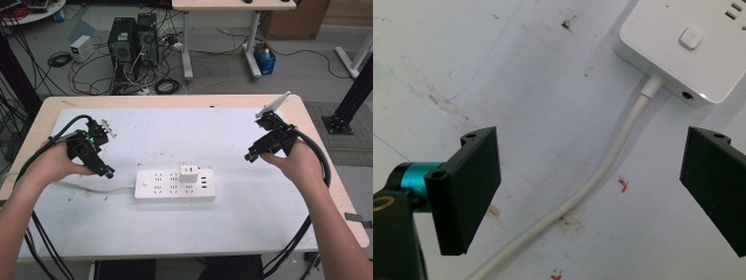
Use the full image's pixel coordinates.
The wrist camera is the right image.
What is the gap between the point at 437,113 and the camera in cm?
21.6

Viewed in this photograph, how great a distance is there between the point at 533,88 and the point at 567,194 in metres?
0.090

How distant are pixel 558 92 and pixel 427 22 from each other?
0.125 m

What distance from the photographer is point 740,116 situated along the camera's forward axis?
190 millimetres

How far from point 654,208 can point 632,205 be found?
0.70 inches

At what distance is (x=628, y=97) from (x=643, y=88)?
0.017m

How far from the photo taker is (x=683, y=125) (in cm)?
19.5

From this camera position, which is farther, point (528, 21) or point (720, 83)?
point (528, 21)

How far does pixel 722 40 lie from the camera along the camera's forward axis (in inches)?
6.36

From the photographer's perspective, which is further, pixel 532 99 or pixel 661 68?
pixel 532 99

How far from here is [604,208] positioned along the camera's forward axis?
0.672 ft

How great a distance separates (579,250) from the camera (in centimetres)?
20.9

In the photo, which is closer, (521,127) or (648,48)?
(648,48)

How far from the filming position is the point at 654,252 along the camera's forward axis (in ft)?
0.664

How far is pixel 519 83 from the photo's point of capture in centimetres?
20.7

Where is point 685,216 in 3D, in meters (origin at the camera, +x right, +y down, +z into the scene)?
(0.101, 0.061, 0.198)

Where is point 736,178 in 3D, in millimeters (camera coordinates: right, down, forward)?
(56, 12, 77)
